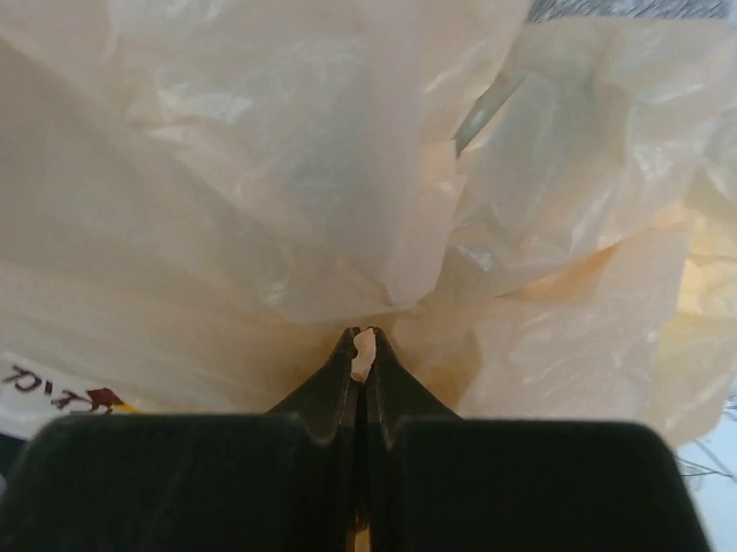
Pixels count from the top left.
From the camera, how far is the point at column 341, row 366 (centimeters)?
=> 10.9
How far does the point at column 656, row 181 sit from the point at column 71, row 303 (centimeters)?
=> 22.3
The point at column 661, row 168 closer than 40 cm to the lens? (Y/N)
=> Y.
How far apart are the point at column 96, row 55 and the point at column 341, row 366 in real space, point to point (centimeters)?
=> 15.7
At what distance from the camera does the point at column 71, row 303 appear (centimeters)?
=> 16.1
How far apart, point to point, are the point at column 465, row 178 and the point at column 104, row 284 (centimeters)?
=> 14.4
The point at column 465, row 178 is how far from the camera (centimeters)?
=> 17.9
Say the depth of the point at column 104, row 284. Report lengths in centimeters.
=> 16.8
